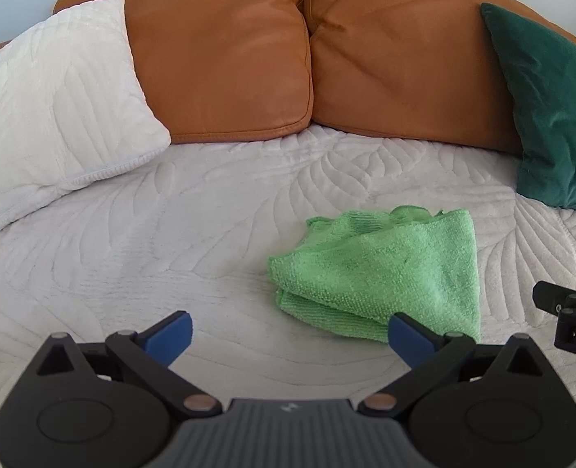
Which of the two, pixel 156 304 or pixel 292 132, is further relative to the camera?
pixel 292 132

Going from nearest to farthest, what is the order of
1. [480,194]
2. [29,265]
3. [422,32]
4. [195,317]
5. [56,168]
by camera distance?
[195,317]
[29,265]
[56,168]
[480,194]
[422,32]

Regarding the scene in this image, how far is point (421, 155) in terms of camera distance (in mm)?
400

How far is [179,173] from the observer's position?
1.166 feet

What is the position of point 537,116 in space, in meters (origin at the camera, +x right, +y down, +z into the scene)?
(0.353, -0.170, 0.302)

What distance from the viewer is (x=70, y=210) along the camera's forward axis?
299 millimetres

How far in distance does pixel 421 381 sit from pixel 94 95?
1.300ft

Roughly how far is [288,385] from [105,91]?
0.363m

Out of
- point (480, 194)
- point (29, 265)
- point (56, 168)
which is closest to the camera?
point (29, 265)

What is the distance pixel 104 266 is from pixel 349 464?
26.6 centimetres

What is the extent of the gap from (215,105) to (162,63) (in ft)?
0.417

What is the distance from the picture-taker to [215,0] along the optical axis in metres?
0.403

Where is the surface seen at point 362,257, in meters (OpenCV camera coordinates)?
(0.050, 0.016, 0.202)

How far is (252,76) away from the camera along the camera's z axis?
16.02 inches

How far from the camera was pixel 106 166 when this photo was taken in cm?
30.6

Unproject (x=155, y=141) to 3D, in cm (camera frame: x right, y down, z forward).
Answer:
(-15.7, -11.0, 32.8)

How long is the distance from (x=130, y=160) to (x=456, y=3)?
59.0 centimetres

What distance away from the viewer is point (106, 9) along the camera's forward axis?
1.122 feet

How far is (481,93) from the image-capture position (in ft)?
1.314

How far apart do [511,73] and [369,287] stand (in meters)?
0.439

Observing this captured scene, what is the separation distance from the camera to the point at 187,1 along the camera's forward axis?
40.4 cm

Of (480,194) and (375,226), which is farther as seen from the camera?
(480,194)

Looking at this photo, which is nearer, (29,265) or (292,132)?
(29,265)
